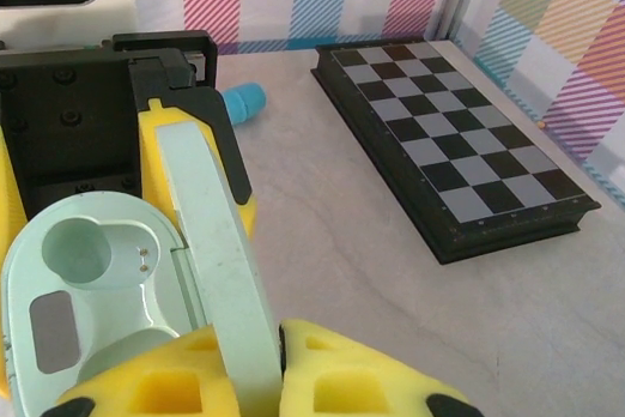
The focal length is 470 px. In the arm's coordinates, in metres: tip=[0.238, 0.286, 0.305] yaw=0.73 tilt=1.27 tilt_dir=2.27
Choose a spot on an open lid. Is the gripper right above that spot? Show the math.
Open lid: at (222, 241)
Spot straight below the gripper: (259, 348)
Offset right in the picture ≈ -0.009 m
Offset up in the picture ≈ 0.002 m
Picture right, in the arm's axes = (cos(yaw), sin(yaw)) = (cos(0.73), sin(0.73)) = (0.745, 0.667)
Picture up, in the arm's axes = (-sin(yaw), cos(yaw)) = (-0.667, 0.745)
Move = offset right × picture right + offset up × picture up = -0.009 × (0.745, 0.667) + 0.002 × (-0.667, 0.745) = (-0.008, -0.005) m
New position = tip + move = (0.238, 0.286) + (-0.008, -0.005) = (0.230, 0.281) m
Length of the move = √((-0.008)² + (-0.005)²) = 0.009 m
Lined up (within 0.02 m)? 0.009 < 0.02, so yes
